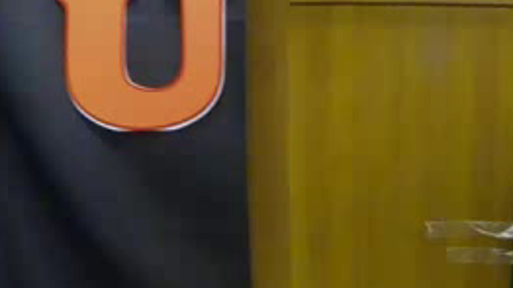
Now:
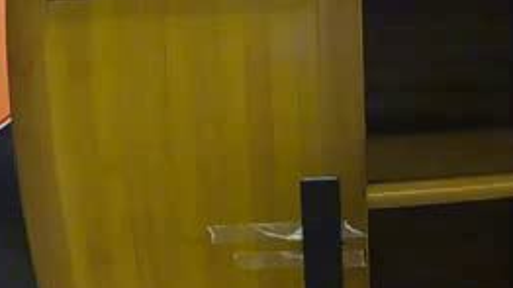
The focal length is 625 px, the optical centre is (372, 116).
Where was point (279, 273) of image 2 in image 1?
[485, 268]
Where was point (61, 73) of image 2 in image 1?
[301, 74]
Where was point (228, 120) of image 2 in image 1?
[455, 124]
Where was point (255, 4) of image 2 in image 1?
[487, 20]
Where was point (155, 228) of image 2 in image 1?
[376, 220]
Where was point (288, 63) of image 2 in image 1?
out of view
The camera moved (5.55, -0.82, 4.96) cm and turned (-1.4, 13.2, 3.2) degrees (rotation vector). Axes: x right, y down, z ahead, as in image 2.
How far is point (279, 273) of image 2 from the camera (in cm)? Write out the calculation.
Match in image 1: (485, 268)
Lens distortion: too large to triangulate
Estimated depth ≈ 46.6 cm
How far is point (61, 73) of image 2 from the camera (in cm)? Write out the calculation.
Match in image 1: (301, 74)
Lens distortion: too large to triangulate
Estimated depth ≈ 41.2 cm
